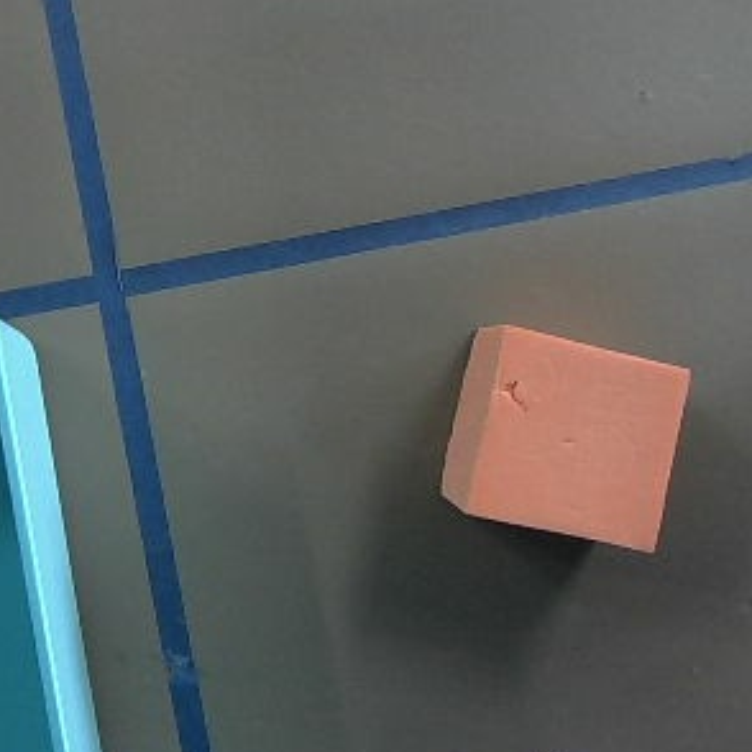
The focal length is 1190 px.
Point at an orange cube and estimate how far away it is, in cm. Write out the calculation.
Location: (566, 425)
Opposite edges: (459, 413), (670, 457)
Span in the image = sqrt((670 - 459)**2 + (457 - 413)**2) = 216 px
True span ~ 7.0 cm
Depth = focal length * true span / span in the image = 1190 * 7.0 / 216 = 38.6 cm
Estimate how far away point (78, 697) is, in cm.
36.4
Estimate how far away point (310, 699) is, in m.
0.418
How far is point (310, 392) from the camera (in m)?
0.425
